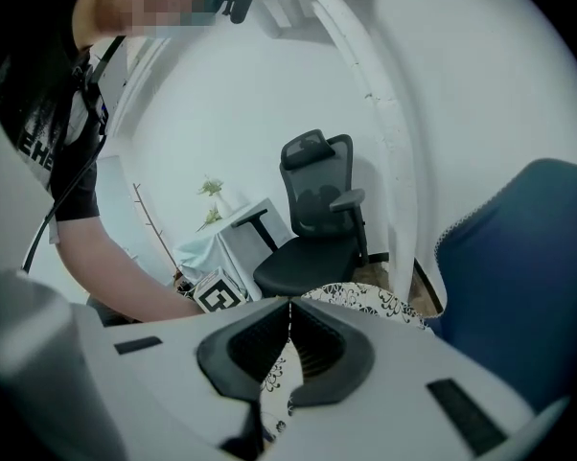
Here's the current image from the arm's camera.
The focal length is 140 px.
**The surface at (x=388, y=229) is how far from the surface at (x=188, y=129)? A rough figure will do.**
Approx. 197 cm

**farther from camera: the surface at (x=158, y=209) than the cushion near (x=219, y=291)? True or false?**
True

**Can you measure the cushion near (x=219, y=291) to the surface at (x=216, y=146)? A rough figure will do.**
Approx. 138 cm

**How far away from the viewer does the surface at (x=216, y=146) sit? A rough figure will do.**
Approx. 113 cm

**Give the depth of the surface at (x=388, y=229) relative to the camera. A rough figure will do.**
Approx. 73 cm

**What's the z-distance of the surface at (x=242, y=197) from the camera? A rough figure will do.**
Approx. 128 cm

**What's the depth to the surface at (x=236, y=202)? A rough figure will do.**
Approx. 132 cm

